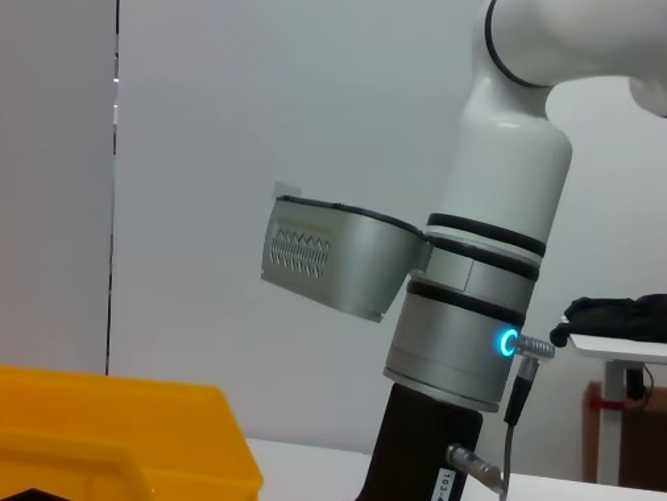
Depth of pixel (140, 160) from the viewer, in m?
0.879 metres
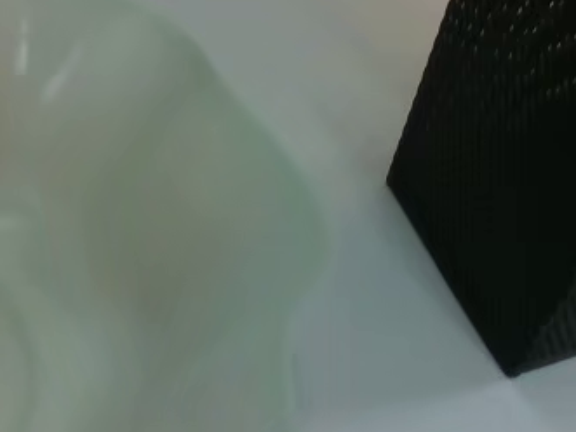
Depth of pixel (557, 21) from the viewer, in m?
0.228 metres
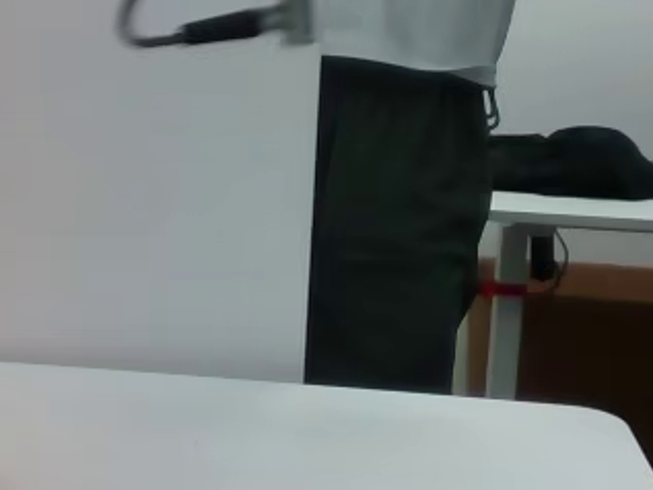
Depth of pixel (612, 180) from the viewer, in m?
2.102 metres
